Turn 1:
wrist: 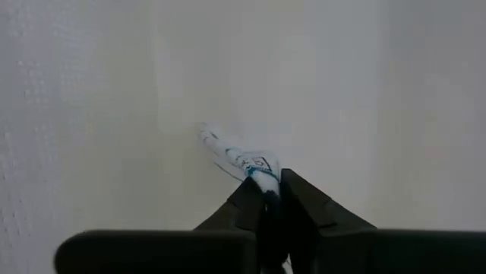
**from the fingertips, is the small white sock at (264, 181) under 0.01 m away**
nope

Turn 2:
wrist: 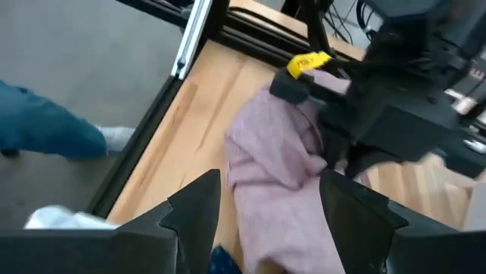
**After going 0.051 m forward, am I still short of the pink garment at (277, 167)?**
yep

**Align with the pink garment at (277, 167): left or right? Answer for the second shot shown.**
right

